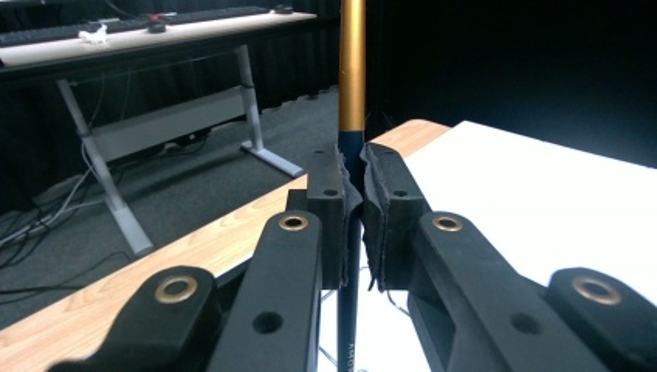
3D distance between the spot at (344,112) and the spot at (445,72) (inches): 41
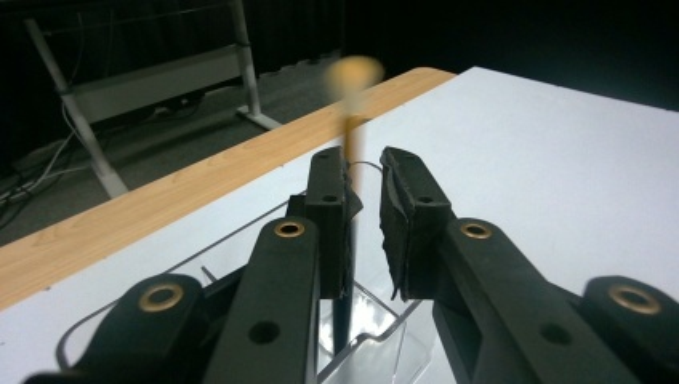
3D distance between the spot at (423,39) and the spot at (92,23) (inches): 47
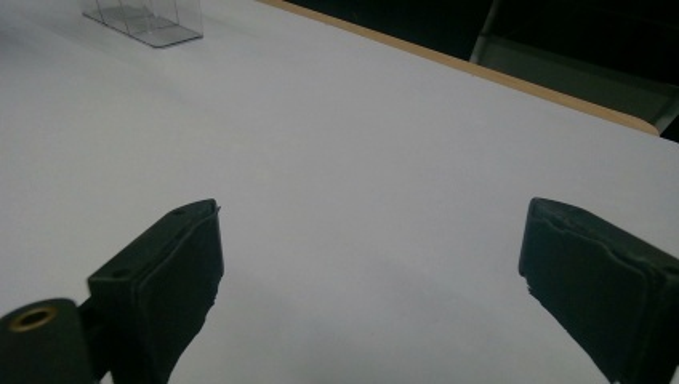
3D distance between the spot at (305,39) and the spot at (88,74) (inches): 9
